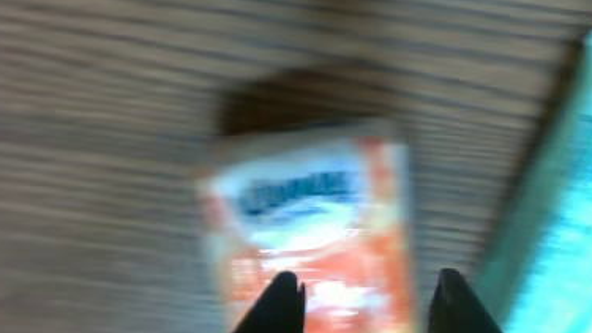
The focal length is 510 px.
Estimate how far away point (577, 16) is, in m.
0.14
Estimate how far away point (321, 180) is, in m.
0.12
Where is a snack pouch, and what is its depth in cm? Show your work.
Pixel: (303, 188)
Endpoints: (213, 269), (408, 251)
Apparent size = sqrt((408 - 213)**2 + (269 - 251)**2) = 196 px
Actual size ~ 5.1 cm
Distance = focal length * actual size / apparent size = 510 * 5.1 / 196 = 13.3 cm
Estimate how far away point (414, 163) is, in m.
0.15
